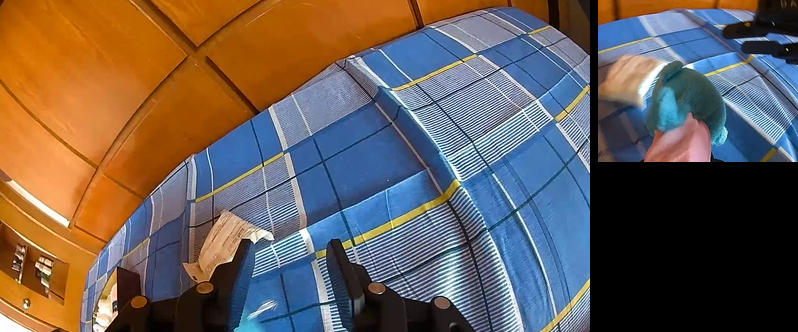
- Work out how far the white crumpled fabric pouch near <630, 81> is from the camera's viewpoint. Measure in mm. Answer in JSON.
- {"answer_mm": 179}
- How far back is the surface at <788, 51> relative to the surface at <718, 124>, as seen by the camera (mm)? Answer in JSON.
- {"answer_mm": 61}
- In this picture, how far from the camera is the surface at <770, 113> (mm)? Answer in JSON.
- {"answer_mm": 210}
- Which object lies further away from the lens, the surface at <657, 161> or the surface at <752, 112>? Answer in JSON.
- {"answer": "surface at <752, 112>"}
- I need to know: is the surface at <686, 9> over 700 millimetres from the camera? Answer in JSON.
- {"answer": false}
